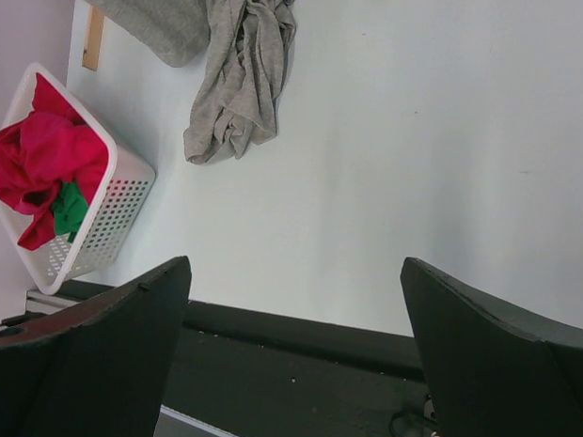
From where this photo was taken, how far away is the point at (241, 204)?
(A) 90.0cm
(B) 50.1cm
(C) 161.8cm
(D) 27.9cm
(B) 50.1cm
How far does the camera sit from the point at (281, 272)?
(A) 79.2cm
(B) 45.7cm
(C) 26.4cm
(B) 45.7cm
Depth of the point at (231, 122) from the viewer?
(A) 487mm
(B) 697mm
(A) 487mm
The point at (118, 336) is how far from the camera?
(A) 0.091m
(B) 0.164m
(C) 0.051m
(A) 0.091m
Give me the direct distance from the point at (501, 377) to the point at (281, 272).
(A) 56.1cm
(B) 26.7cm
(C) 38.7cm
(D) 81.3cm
(C) 38.7cm
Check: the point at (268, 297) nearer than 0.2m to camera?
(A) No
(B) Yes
(A) No
